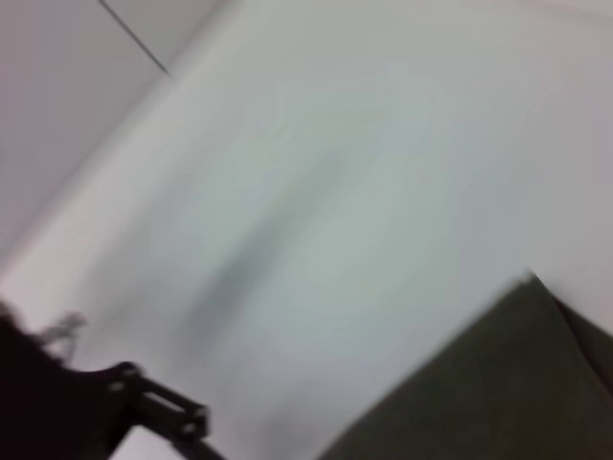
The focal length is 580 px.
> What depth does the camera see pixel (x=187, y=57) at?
674 mm or so.
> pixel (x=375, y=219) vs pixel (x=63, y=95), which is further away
Pixel (x=63, y=95), I'd say.
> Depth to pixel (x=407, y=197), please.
Around 434 mm.
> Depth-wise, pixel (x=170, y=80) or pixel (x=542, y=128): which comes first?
Looks like pixel (x=542, y=128).
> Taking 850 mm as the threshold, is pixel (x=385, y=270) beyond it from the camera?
No
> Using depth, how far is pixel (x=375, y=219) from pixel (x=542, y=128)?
Close to 133 mm.
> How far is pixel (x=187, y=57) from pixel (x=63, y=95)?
Just about 150 mm.
